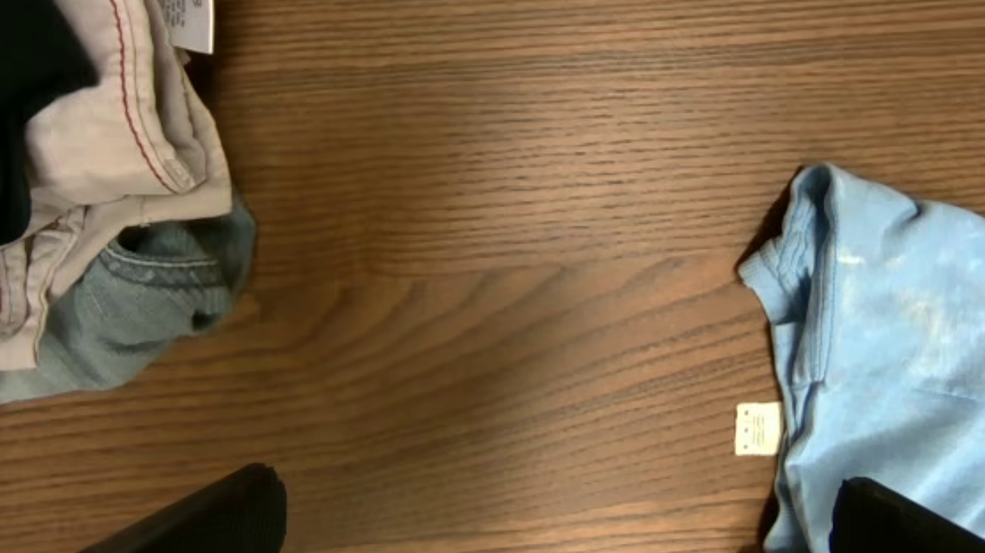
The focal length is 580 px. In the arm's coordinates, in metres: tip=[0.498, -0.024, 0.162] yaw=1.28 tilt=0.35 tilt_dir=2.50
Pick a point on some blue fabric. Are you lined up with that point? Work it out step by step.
Blue fabric: pixel (946, 318)
Going straight down, the gripper lands at: (513, 321)
Offset right in the picture: about 0.208 m
Offset up in the picture: about 0.001 m
Picture right, in the arm's axes = (cos(yaw), sin(yaw)) = (cos(1.28), sin(1.28)) = (0.287, 0.958)
Picture up, in the arm's axes = (-sin(yaw), cos(yaw)) = (-0.958, 0.287)
Move = offset right * picture right + offset up * picture up = 0.208 * (0.287, 0.958) + 0.001 * (-0.958, 0.287) = (0.059, 0.200) m
Goal = tip + move = (0.498, -0.024) + (0.059, 0.200) = (0.557, 0.176) m
Distance to move = sqrt(0.059^2 + 0.200^2) = 0.209 m
Lined up (within 0.02 m)? 0.209 >= 0.02, so no
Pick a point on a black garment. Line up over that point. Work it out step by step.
Black garment: pixel (43, 66)
Going straight down, the gripper lands at: (513, 321)
Offset right in the picture: about -0.124 m
Offset up in the picture: about 0.083 m
Picture right, in the arm's axes = (cos(yaw), sin(yaw)) = (cos(1.28), sin(1.28)) = (0.287, 0.958)
Picture up, in the arm's axes = (-sin(yaw), cos(yaw)) = (-0.958, 0.287)
Move = offset right * picture right + offset up * picture up = -0.124 * (0.287, 0.958) + 0.083 * (-0.958, 0.287) = (-0.115, -0.095) m
Goal = tip + move = (0.498, -0.024) + (-0.115, -0.095) = (0.383, -0.119) m
Distance to move = sqrt((-0.115)^2 + (-0.095)^2) = 0.149 m
Lined up before moving (within 0.02 m)? 0.149 >= 0.02, so no
